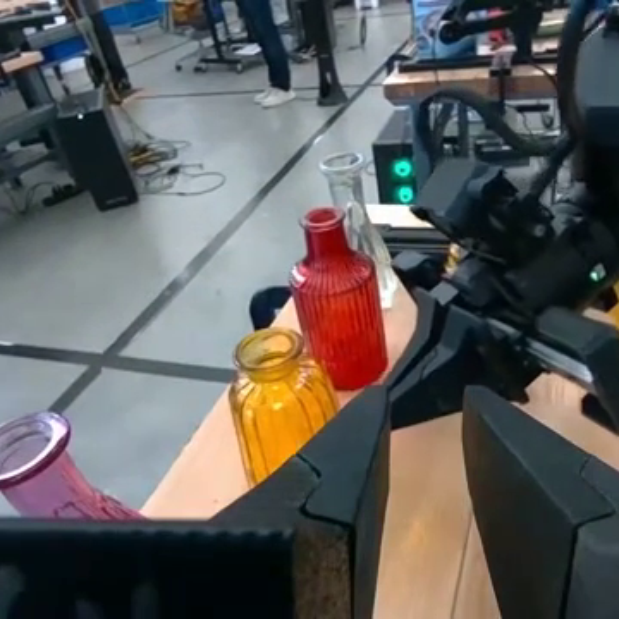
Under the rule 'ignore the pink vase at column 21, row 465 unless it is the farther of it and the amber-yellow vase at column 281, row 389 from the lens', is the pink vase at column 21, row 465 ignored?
yes
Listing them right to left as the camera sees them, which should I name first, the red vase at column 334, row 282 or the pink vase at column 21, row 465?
the red vase
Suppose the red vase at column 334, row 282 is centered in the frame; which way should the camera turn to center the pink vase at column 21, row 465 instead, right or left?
left
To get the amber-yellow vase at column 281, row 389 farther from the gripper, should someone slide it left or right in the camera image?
left
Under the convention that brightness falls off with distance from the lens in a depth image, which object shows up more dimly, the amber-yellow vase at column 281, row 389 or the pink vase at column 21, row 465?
the amber-yellow vase
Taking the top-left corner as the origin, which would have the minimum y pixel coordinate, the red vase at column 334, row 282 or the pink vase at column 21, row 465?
the red vase
